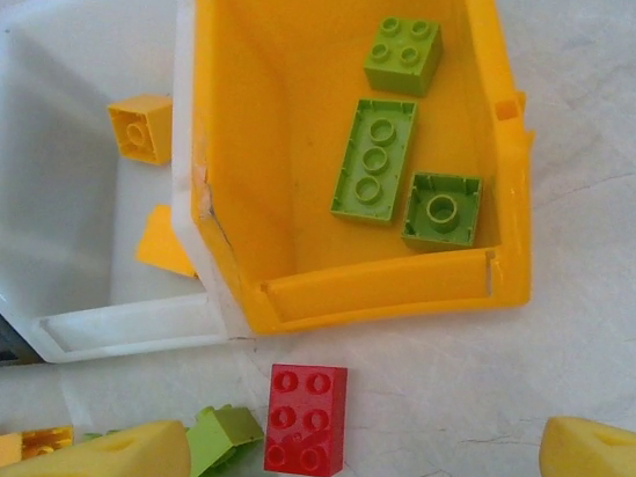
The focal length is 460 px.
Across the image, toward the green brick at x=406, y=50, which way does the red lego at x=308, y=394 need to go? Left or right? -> right
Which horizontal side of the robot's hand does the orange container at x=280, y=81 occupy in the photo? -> left
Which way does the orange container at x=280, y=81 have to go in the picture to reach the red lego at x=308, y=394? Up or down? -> down
